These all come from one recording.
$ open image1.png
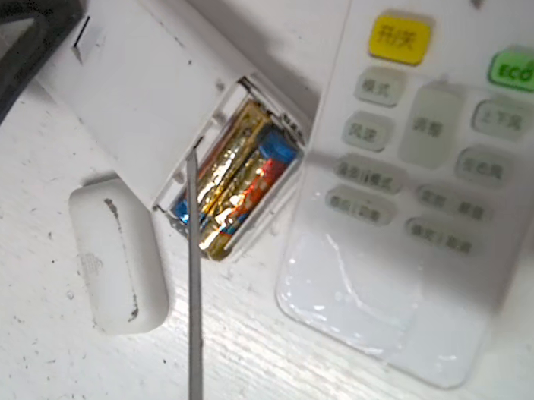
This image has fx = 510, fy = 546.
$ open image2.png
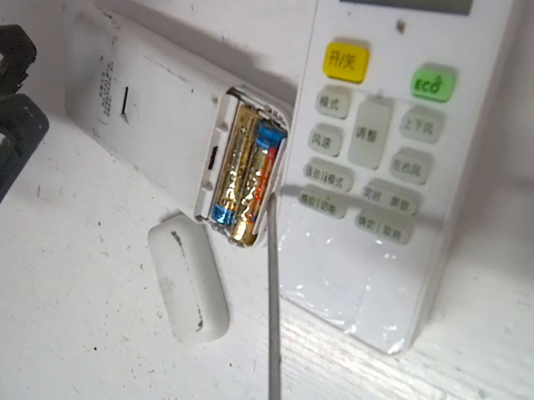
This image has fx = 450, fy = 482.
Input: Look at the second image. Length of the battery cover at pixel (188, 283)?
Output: Around 0.054 m long.
